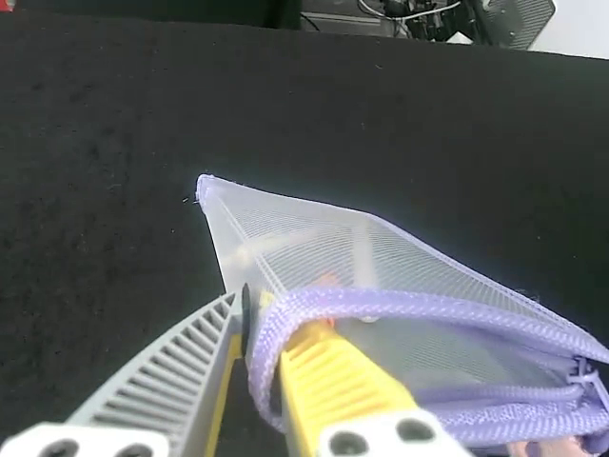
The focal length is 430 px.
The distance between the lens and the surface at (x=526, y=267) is 305 mm.
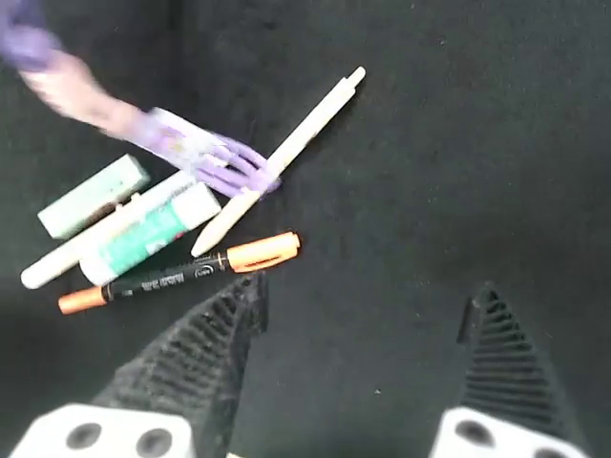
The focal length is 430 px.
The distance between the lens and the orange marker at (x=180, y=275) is 253 mm.
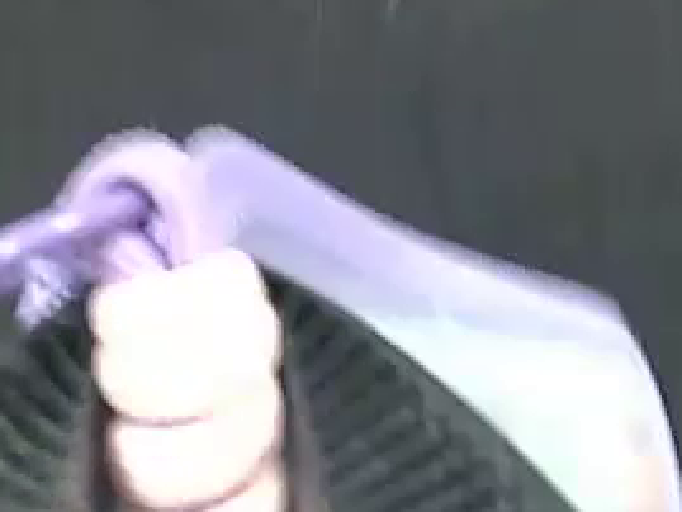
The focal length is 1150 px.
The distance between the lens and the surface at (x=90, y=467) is 106 mm.
